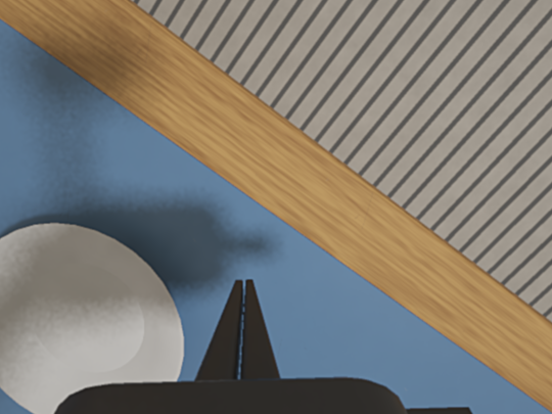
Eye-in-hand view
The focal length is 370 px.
> Compared with the plate seen at x=70, y=316, is point x=534, y=238 closer to the camera?
[A] Yes
[B] No
B
> Compared with point x=355, y=11, is point x=167, y=274 closer to the camera?
[A] Yes
[B] No
A
> So is point x=6, y=295 further from the camera than 4.8in, would you say?
[A] Yes
[B] No
A
> depth of point x=78, y=220
[A] 5.1in
[B] 9.6in
[C] 18.1in
B
> Camera-to-point x=242, y=230 range?
[A] 9.3in
[B] 5.7in
A
> The plate seen at x=70, y=316 is how far from point x=167, y=274?
[A] 0.3in
[B] 1.5in
[C] 3.1in
[D] 0.7in
C
